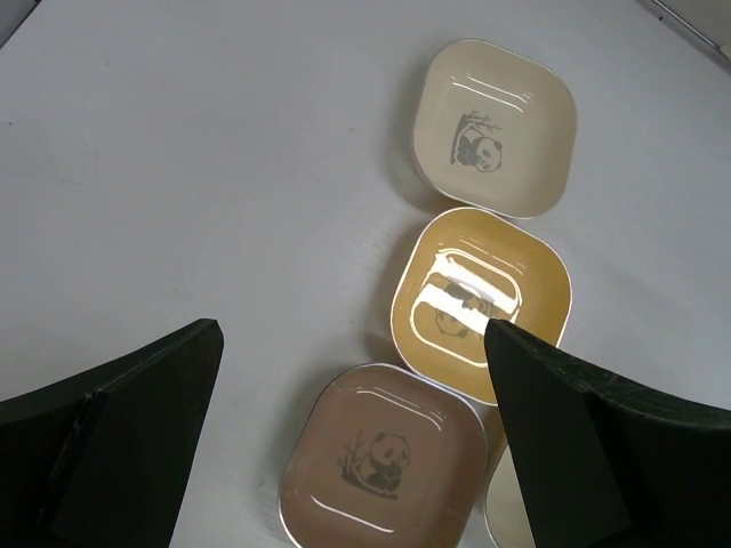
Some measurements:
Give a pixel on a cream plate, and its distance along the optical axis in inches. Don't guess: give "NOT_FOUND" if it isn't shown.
491,127, 15.9 in

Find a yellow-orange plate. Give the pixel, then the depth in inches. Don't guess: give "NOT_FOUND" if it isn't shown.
478,295, 15.2 in

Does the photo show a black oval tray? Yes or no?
No

